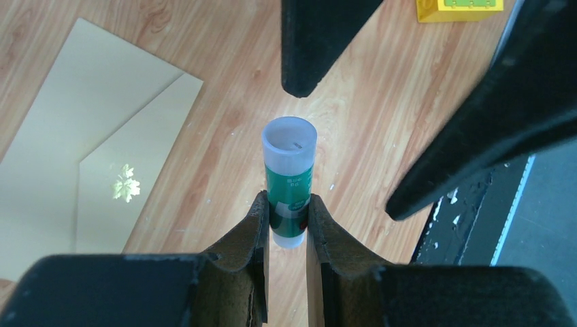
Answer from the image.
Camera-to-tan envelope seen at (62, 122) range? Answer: 243 millimeters
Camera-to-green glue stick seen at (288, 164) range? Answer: 101 millimeters
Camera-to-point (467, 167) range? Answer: 62 millimeters
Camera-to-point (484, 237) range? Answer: 392 millimeters
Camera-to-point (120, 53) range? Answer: 253 millimeters
